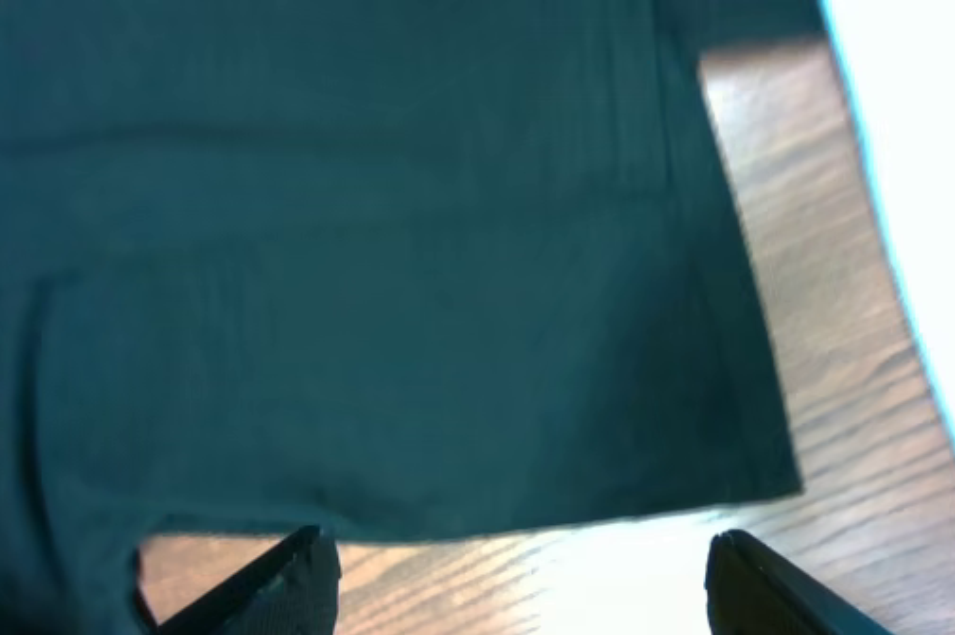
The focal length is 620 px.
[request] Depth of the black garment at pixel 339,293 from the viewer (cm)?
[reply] It's 29.2 cm away.
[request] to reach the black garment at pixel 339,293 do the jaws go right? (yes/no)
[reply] no
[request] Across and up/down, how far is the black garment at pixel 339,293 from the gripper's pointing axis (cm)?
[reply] Go 8.7 cm to the left and 3.1 cm down.
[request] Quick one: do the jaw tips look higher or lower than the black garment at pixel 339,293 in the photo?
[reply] In the photo, the jaw tips appear lower than the black garment at pixel 339,293.
